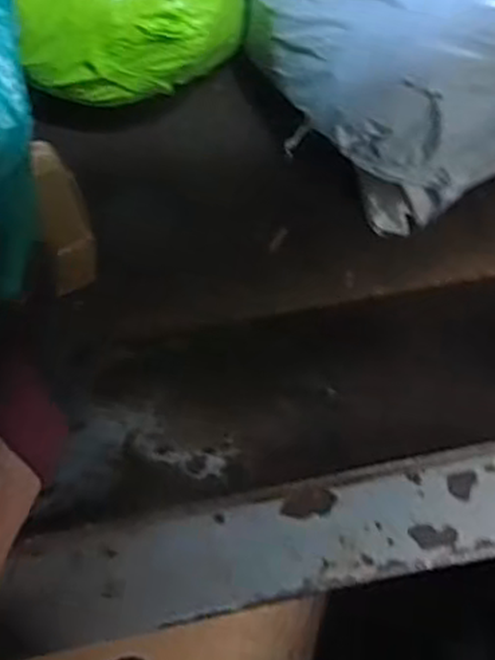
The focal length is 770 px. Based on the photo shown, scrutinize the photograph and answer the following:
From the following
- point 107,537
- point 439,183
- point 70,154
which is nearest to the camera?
point 107,537

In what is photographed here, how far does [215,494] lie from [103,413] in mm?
111

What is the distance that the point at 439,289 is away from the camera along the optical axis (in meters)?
0.721

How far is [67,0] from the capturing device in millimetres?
597

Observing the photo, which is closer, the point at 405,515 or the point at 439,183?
the point at 405,515

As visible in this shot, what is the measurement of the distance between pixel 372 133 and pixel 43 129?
1.072ft

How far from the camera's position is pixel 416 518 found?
557 millimetres

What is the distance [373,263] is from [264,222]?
0.364 ft

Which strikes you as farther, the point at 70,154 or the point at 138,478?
the point at 70,154

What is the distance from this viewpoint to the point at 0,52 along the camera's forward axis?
0.601 meters

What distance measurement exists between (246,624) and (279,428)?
77.7cm

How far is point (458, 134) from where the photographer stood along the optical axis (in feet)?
2.036

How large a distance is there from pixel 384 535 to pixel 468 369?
0.161 metres

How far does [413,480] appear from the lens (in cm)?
56.8

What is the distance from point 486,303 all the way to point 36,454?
42.0 centimetres

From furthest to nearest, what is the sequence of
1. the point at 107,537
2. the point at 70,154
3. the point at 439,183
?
1. the point at 70,154
2. the point at 439,183
3. the point at 107,537

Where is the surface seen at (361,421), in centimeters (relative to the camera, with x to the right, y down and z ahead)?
(8.4, 6.5, 59.5)

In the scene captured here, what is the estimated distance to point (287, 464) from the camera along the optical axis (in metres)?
0.567

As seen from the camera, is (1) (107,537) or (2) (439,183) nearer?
(1) (107,537)

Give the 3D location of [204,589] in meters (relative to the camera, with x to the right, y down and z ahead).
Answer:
(-0.029, 0.162, 0.523)

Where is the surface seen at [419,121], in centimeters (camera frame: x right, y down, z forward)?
(13.8, -17.0, 60.9)

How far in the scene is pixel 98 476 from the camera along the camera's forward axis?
0.569 metres

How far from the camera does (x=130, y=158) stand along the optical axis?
0.751 m
